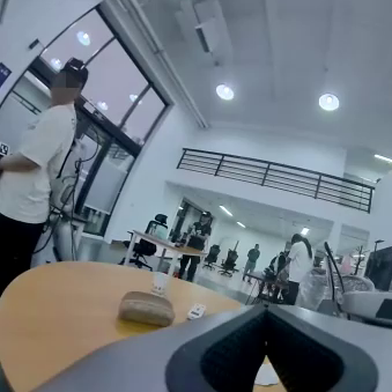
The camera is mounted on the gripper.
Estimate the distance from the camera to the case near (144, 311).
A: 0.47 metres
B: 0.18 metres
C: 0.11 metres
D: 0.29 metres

A

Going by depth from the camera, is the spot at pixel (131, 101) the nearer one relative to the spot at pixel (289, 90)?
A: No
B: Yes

A

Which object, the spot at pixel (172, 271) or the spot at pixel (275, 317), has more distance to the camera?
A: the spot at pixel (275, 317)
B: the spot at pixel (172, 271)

B

